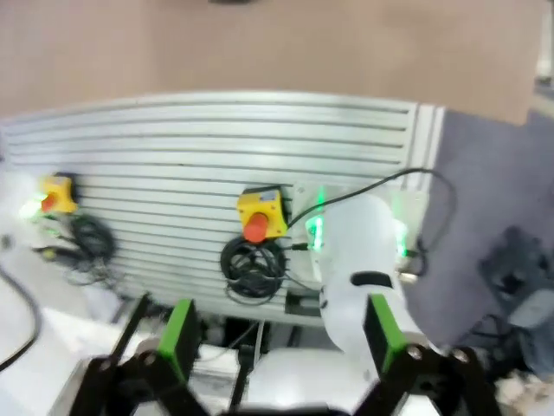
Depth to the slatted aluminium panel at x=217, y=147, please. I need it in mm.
541 mm
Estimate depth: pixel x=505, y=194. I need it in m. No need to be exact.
1.26 m
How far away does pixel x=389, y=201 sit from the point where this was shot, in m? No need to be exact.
0.53 m
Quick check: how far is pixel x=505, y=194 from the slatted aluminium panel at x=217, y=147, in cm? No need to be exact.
142 cm
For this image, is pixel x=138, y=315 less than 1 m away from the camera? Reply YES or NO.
YES
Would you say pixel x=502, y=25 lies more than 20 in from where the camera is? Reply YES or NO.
NO
